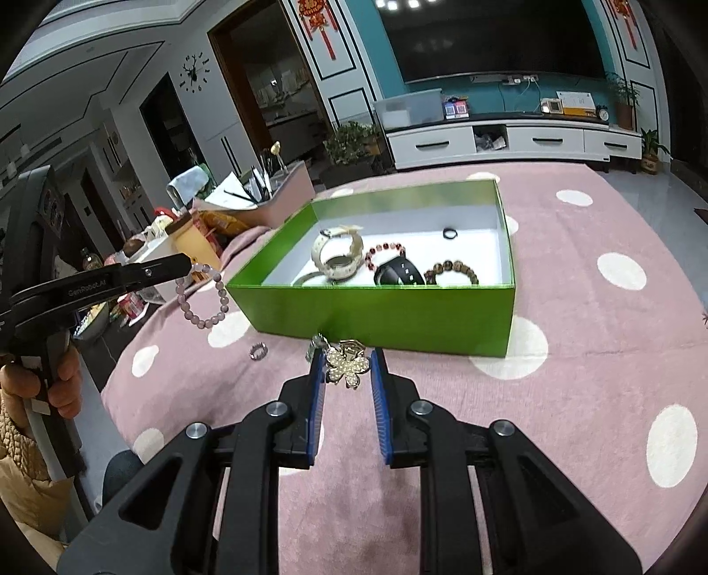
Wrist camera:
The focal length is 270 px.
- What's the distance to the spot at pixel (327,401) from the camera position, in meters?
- 0.215 metres.
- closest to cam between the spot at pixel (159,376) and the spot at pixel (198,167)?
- The spot at pixel (159,376).
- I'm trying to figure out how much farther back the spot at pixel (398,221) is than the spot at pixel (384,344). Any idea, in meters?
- 0.139 metres.
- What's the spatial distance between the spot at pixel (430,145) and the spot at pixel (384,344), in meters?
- 1.796 metres.
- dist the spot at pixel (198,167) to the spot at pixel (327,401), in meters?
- 0.774 metres.
